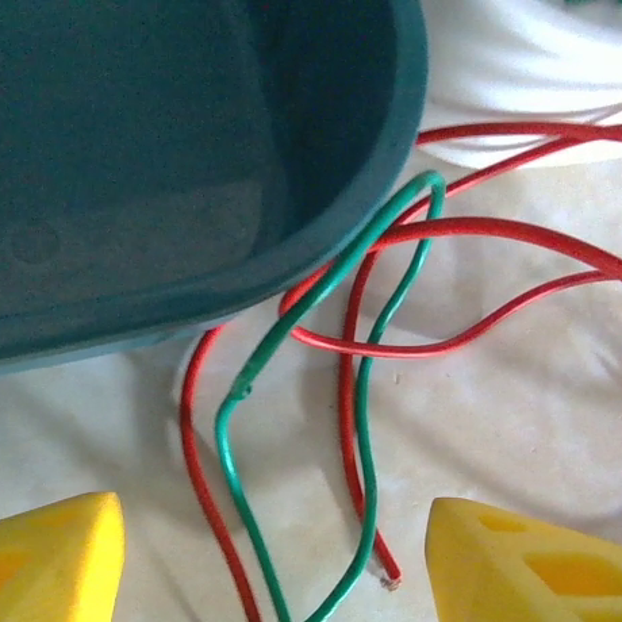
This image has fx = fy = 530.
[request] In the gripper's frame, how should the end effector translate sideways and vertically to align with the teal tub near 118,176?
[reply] Shift 0.04 m left and 0.05 m up.
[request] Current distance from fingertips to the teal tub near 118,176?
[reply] Distance is 0.10 m.
